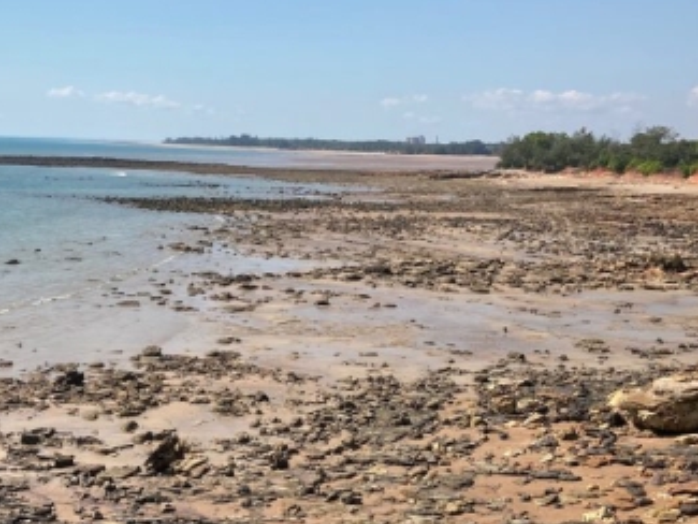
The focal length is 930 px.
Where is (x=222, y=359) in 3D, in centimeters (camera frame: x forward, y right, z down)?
(1638, -227, 175)

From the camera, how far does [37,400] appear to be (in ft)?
44.4

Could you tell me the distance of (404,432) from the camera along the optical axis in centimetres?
1197

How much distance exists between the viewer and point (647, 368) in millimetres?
16021

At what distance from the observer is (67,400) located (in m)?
13.5

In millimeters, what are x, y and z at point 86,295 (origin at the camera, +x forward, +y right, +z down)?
(24100, -6944, 886)

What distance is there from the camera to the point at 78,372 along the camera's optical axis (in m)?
15.0

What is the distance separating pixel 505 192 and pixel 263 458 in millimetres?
71538

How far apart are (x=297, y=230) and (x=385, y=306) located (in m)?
21.0

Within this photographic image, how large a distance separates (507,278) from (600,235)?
15535mm

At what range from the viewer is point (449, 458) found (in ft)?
35.5

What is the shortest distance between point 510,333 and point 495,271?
31.9ft

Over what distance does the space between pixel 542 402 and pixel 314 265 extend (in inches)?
713

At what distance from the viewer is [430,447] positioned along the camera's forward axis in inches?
442

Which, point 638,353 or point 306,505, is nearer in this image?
point 306,505

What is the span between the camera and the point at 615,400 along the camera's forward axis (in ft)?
40.9

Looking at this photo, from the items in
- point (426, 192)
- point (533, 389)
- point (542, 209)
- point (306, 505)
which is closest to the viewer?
point (306, 505)

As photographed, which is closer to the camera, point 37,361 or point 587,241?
point 37,361

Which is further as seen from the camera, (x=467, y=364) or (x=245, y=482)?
(x=467, y=364)

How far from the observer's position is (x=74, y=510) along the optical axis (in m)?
9.17

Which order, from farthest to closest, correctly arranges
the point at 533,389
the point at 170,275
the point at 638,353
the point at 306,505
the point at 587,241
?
the point at 587,241 > the point at 170,275 > the point at 638,353 > the point at 533,389 > the point at 306,505

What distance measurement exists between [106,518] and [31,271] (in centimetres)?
2051

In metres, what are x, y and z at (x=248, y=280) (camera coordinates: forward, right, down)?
(26.55, -2.92, 0.53)
